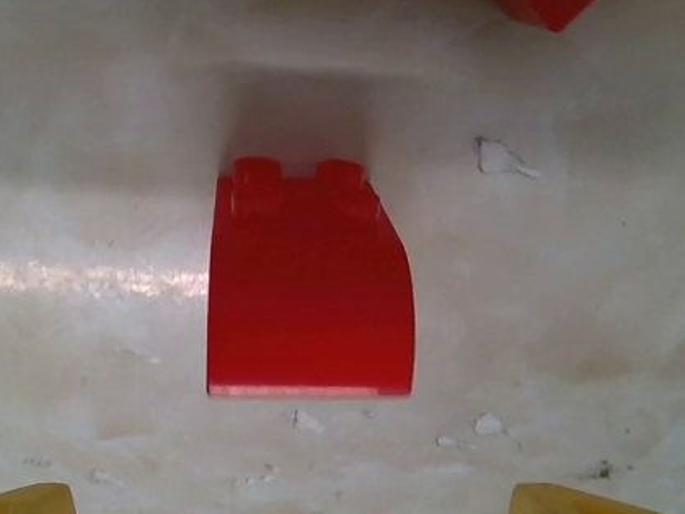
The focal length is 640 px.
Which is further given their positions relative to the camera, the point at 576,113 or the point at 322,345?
the point at 576,113

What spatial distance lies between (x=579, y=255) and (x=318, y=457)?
82 millimetres

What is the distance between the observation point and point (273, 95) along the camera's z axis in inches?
4.87

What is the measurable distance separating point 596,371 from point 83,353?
12.6 centimetres

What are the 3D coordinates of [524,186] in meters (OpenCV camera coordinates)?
(0.038, -0.015, 0.140)

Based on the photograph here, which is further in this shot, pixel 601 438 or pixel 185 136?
pixel 601 438

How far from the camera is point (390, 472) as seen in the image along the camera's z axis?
17.2 cm

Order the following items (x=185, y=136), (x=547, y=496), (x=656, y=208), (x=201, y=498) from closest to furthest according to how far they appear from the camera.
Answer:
(x=547, y=496) → (x=185, y=136) → (x=656, y=208) → (x=201, y=498)

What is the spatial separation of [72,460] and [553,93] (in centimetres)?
14.1

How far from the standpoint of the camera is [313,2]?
117mm

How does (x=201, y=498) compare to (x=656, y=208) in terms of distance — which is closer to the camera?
(x=656, y=208)

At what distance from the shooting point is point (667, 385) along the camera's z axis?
172 millimetres

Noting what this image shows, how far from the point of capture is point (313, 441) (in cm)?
16.4

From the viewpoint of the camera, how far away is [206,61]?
0.12 metres

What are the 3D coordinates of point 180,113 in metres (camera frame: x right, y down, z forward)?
(-0.031, -0.028, 0.123)

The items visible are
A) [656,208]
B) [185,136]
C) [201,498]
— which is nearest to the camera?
[185,136]

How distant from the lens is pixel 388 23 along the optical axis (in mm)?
121

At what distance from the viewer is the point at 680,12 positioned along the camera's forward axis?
12.8 cm

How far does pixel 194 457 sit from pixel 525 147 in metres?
0.11

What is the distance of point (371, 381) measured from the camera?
9.8 cm

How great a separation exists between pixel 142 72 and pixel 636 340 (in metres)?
0.13

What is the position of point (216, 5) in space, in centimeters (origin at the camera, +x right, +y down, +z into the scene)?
(-2.3, -4.5, 11.5)

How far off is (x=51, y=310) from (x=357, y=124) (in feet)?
0.26
